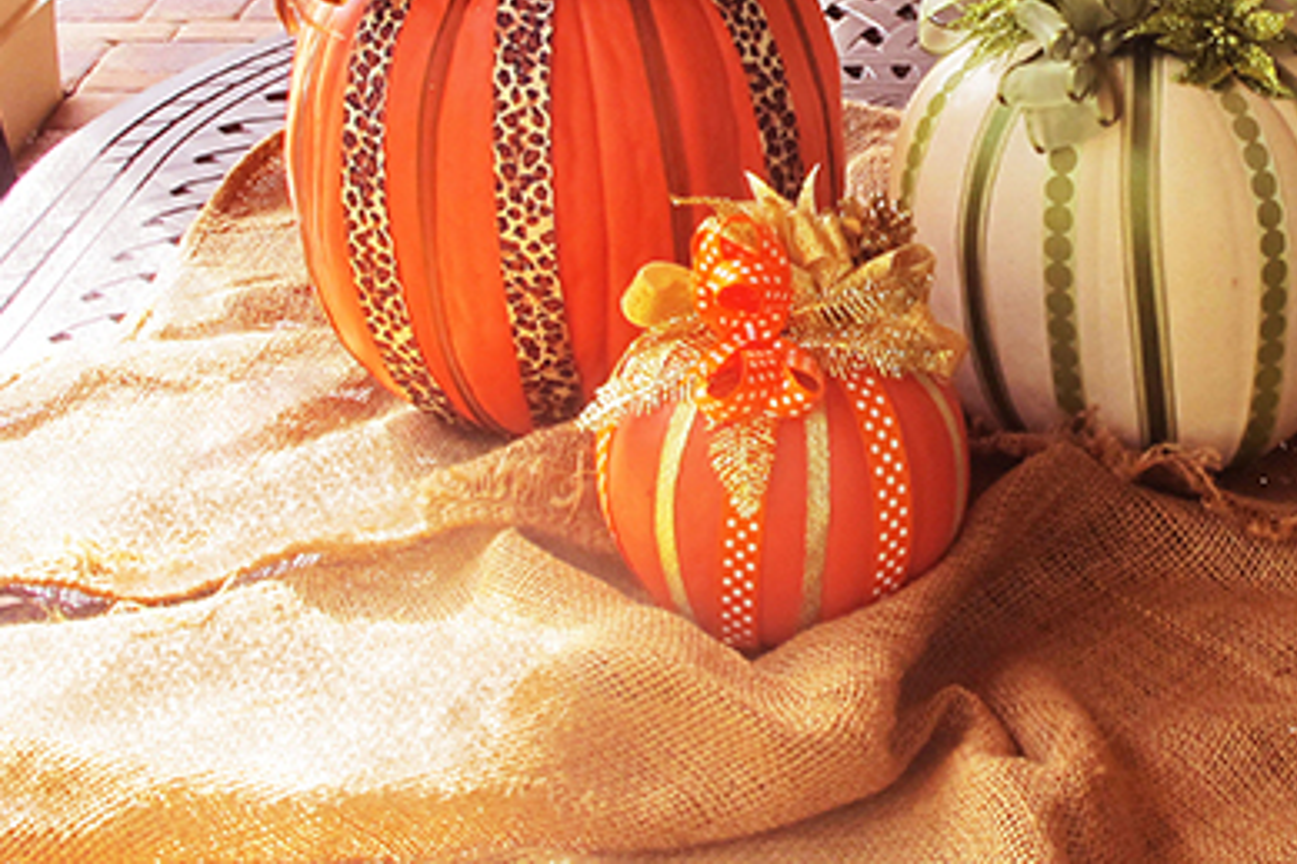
1. How wide is the small orange pumpkin at (x=781, y=442) from the gripper's point of view?
0.17 m
2. Estimate the distance that separates the orange pumpkin at (x=541, y=155) and the small orange pumpkin at (x=781, y=442).
0.20 m
3. How far off is the small orange pumpkin at (x=781, y=442) from whoever took this picture?
1.35 m
